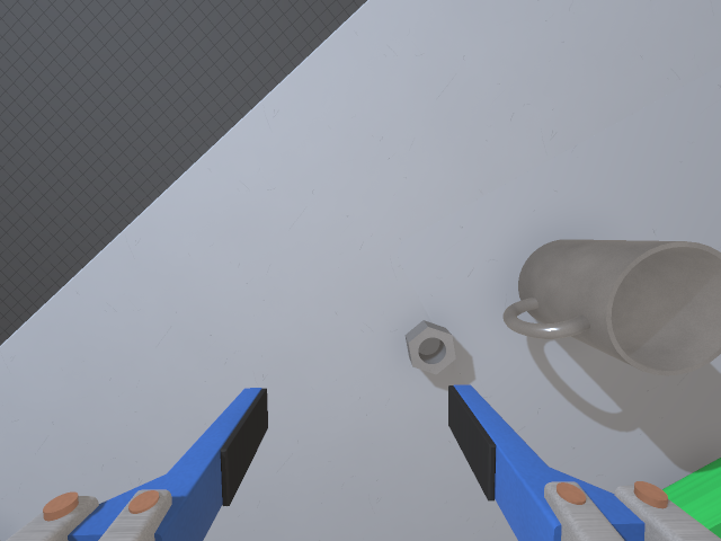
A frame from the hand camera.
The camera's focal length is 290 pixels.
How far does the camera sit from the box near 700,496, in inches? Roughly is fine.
11
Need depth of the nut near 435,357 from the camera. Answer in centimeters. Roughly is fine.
27
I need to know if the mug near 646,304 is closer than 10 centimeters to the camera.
no
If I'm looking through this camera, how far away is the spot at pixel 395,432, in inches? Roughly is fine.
11
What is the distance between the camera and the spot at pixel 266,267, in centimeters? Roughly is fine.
27
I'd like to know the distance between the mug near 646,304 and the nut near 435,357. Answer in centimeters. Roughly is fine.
17
